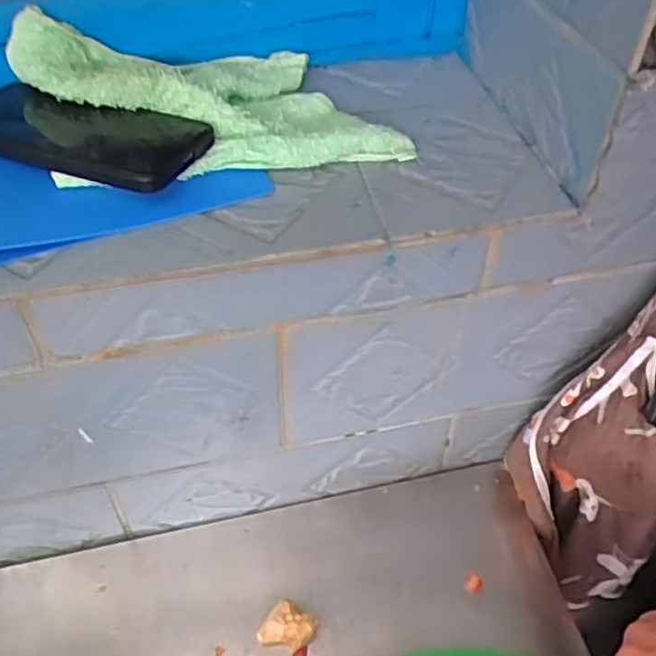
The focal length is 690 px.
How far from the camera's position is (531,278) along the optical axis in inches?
18.36

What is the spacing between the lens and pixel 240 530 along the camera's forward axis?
59.9 centimetres

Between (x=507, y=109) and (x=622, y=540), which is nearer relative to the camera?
(x=507, y=109)

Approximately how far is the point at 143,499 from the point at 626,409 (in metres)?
0.37

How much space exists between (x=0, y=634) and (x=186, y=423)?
238 mm

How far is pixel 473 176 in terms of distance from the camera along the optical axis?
450mm

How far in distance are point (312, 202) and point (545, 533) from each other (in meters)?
0.38

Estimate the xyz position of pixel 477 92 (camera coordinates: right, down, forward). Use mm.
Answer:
(114, -179, 522)

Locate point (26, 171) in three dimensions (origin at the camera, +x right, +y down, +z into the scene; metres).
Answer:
(-0.187, -0.097, 0.426)

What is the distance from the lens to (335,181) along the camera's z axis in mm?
447

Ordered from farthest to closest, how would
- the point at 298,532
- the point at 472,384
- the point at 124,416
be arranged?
the point at 298,532 > the point at 472,384 > the point at 124,416

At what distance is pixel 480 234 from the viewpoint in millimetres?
421

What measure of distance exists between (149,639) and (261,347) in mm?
269

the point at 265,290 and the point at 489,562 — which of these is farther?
the point at 489,562

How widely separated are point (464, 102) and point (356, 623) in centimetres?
41.2

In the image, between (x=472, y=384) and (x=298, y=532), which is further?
(x=298, y=532)

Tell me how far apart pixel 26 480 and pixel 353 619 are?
0.897 feet

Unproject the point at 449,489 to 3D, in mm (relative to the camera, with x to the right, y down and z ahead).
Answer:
(109, 144, 624)

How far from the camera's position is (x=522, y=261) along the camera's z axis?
45.1 cm

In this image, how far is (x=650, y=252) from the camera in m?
0.47

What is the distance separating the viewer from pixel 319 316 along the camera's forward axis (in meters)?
0.44

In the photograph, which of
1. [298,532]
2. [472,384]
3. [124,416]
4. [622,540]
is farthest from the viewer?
[622,540]

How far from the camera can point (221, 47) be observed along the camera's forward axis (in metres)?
0.50
